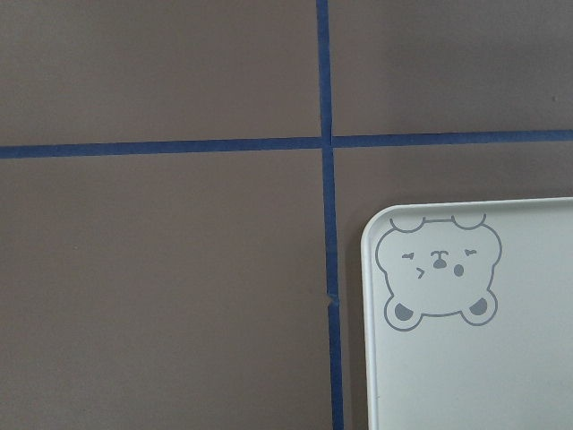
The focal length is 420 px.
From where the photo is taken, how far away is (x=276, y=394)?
36.0 centimetres

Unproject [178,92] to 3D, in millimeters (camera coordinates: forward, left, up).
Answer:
(350, 91, 105)

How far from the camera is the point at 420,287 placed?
14.33 inches

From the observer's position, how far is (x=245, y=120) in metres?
0.35

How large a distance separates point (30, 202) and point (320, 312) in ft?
0.85

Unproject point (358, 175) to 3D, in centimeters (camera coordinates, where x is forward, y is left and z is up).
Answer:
(36.1, -6.2, 3.7)

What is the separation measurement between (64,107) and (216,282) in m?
0.19

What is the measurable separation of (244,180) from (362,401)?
0.717ft

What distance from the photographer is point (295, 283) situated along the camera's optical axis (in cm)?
35.9

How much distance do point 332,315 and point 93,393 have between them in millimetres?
213

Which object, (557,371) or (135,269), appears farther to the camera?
(557,371)

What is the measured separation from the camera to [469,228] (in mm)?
366

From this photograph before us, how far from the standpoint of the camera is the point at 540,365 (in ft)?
1.22

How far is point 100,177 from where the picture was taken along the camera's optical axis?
1.140ft

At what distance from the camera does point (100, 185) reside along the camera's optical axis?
348 millimetres

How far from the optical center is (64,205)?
1.136 ft

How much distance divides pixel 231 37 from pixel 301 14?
0.06 metres

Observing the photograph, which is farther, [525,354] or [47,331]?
[525,354]

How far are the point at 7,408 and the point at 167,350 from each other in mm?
142

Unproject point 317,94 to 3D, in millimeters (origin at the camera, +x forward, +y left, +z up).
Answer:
(357, -26, 105)
